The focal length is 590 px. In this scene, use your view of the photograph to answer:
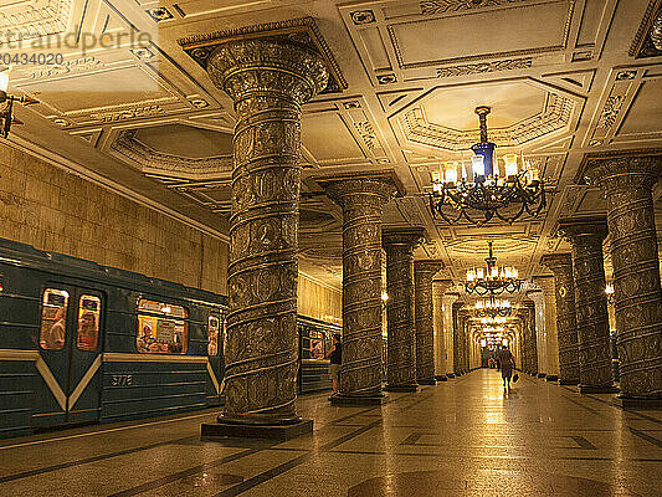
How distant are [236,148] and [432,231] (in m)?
10.5

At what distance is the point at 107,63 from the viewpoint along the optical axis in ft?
23.6

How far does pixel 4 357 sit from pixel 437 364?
63.4 ft

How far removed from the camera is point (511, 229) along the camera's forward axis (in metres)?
16.2

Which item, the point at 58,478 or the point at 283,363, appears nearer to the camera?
the point at 58,478

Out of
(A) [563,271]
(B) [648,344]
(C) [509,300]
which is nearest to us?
(B) [648,344]

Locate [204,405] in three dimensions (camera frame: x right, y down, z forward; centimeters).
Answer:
(-254, 315, 1197)

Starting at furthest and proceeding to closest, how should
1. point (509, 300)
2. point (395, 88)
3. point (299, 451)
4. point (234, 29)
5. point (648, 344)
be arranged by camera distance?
1. point (509, 300)
2. point (648, 344)
3. point (395, 88)
4. point (234, 29)
5. point (299, 451)

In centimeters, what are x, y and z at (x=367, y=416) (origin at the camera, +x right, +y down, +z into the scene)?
(54, 252, 888)

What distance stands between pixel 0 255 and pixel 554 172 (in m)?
9.46

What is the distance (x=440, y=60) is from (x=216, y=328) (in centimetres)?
786

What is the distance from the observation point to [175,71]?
7.44 metres

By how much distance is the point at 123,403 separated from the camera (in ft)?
31.1

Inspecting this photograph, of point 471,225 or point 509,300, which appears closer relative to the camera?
point 471,225

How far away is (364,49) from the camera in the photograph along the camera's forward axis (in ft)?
22.5

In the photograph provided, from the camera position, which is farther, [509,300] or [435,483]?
[509,300]

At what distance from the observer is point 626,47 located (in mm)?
6801

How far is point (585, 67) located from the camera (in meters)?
7.31

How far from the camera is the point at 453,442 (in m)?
5.90

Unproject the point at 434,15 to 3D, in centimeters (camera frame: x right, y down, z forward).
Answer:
(107, -242, 615)

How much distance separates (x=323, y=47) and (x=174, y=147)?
5.17 m

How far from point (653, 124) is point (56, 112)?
9.02m

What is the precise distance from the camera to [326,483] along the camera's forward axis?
3.89 m
